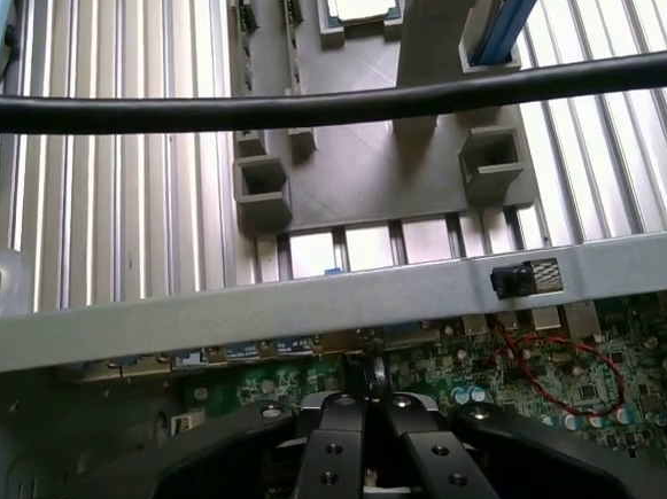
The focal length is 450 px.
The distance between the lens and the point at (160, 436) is 25.9 cm.
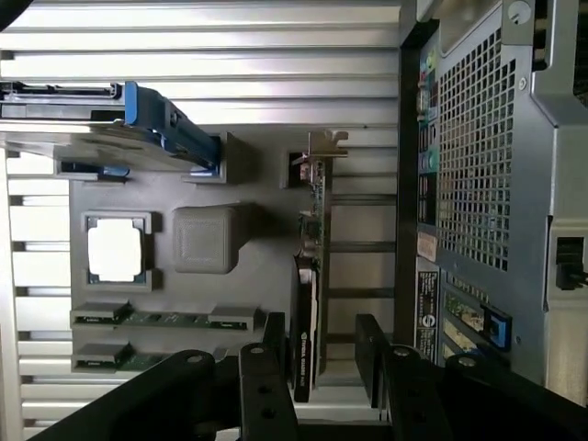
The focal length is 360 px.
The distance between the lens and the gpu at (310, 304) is 22.5 cm.
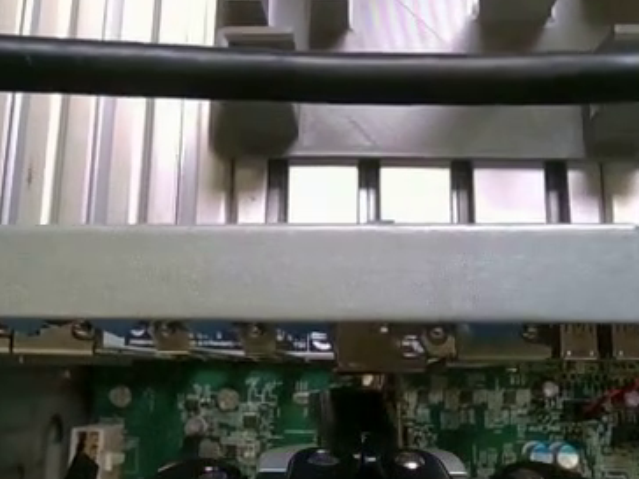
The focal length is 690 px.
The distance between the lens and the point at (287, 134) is 29.1 cm.
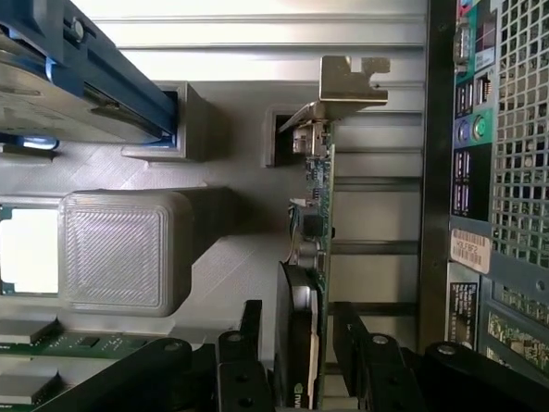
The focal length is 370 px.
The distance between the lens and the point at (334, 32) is 22.1 cm.
